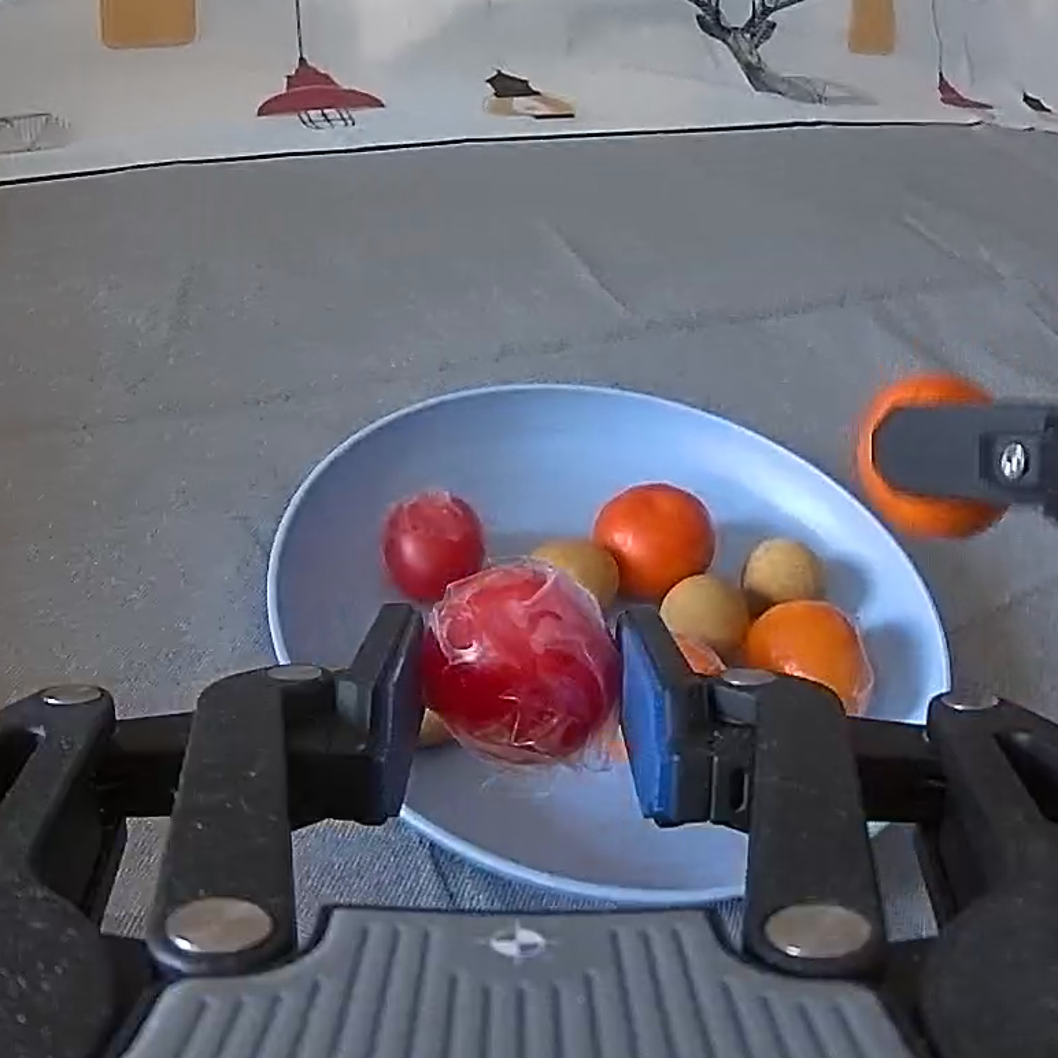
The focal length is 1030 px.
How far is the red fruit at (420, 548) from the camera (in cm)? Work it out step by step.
True size ≈ 3.1 cm
Edges: (388, 572), (473, 510)
Size in pixels = √((473 - 388)² + (572 - 510)²) = 105 px
Distance from the camera = focal length · true size / size in pixels = 1030 · 3.1 / 105 = 30.4 cm
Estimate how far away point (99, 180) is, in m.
0.491
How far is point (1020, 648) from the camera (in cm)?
31.7
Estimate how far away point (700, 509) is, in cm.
31.3
